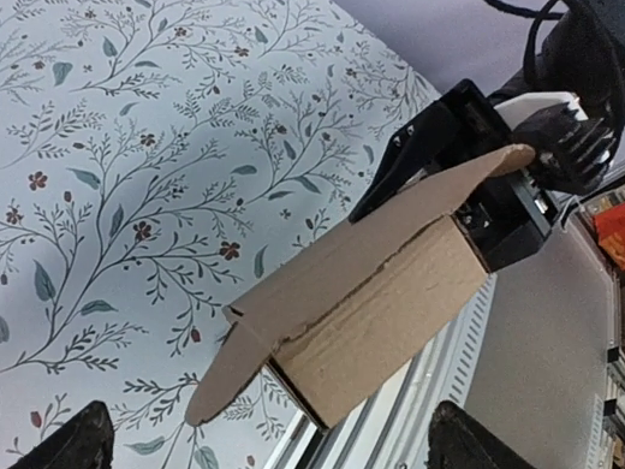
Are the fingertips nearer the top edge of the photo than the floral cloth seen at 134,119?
No.
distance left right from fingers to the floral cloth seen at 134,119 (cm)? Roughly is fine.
Around 13 centimeters left.
